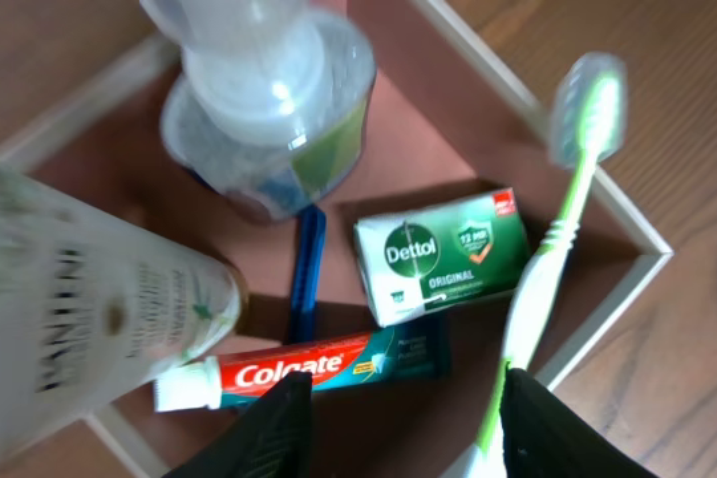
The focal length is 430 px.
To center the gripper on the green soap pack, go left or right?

right

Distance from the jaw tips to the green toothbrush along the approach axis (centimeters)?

7.9 cm

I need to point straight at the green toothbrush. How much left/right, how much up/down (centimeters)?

right by 6.5 cm and up by 4.4 cm

